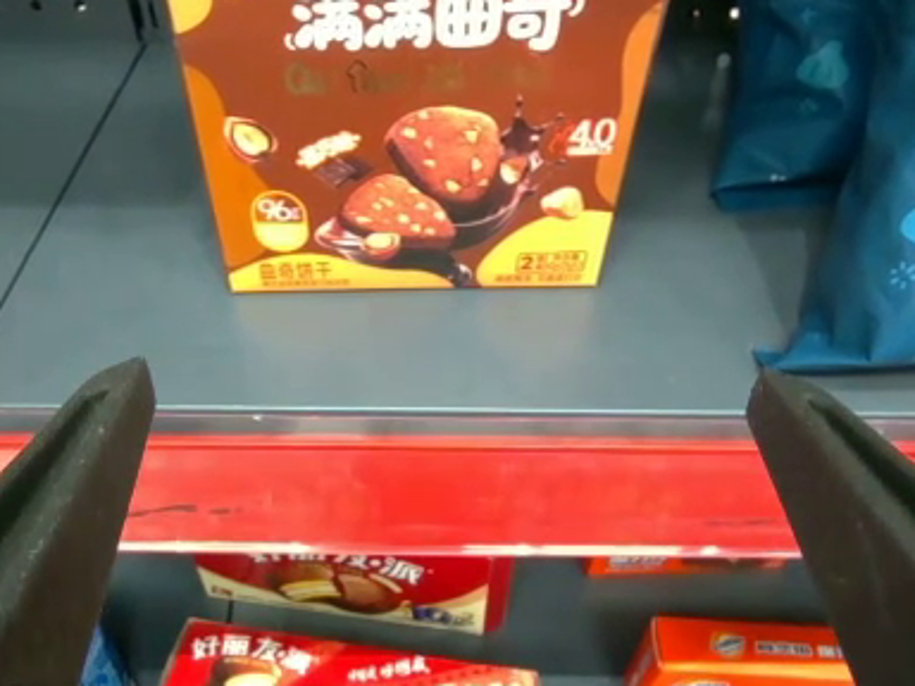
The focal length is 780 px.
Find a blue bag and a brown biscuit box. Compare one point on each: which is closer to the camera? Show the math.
Blue bag: pixel (804, 67), depth ≈ 29.7 cm
Brown biscuit box: pixel (413, 105), depth ≈ 22.1 cm
Depths: 22.1 < 29.7
Answer: brown biscuit box
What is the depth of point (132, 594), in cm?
65.2
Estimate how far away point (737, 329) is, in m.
0.26
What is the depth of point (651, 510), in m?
0.24
